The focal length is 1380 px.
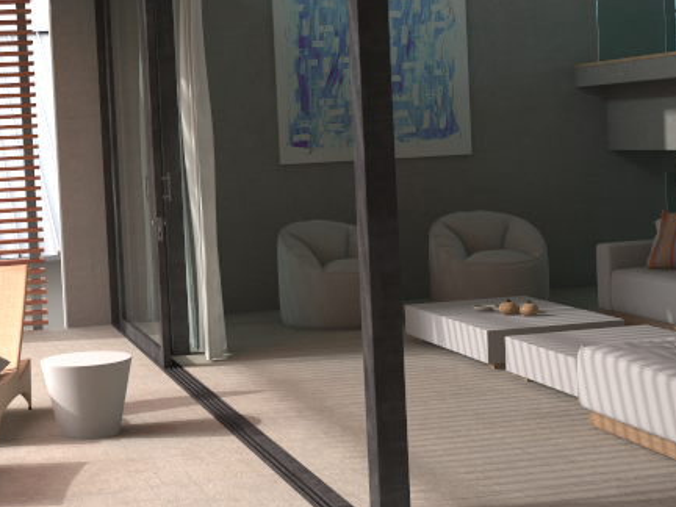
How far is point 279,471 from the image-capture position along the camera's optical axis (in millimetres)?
6150

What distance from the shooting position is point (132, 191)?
9972 mm

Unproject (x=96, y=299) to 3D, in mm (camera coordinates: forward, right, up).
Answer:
(11327, -1997, -384)

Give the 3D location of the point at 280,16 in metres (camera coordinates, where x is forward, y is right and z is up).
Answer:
(11.59, -0.48, 2.00)

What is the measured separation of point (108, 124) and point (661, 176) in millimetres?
5013

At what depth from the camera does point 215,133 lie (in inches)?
454

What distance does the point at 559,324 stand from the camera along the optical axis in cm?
860

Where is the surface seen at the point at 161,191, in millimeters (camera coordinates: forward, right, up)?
(8902, -1141, 400)

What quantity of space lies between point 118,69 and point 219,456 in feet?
14.8

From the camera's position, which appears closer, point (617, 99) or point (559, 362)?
point (559, 362)

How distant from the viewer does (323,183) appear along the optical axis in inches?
466

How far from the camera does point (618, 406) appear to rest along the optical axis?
647cm

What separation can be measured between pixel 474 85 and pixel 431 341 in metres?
3.52

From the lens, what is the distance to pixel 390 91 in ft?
17.1

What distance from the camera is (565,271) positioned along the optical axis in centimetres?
1254

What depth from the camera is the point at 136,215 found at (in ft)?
32.2

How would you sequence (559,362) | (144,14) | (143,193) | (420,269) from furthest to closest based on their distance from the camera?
1. (420,269)
2. (143,193)
3. (144,14)
4. (559,362)

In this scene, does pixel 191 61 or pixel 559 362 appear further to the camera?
pixel 191 61

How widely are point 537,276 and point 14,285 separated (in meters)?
4.49

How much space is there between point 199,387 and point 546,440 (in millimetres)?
2471

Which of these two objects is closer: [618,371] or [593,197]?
[618,371]

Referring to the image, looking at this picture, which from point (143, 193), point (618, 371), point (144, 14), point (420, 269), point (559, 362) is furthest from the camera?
point (420, 269)

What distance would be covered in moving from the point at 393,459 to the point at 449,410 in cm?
209
